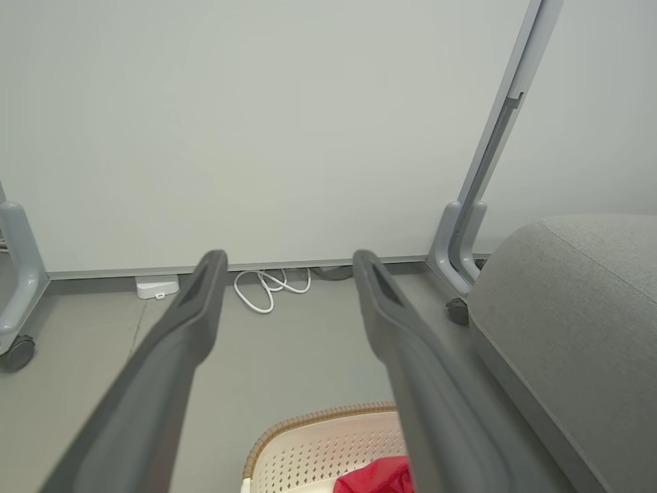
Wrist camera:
| camera range to the spot at pixel (599, 227) | 21.5 inches. |
| the spot at pixel (571, 406) distance from viewpoint | 19.0 inches. |
| more distant: the spot at pixel (520, 161) or the spot at pixel (326, 127) | The spot at pixel (520, 161). |
| 3D dist the spot at pixel (599, 227) to the spot at pixel (636, 386) | 9.8 inches. |
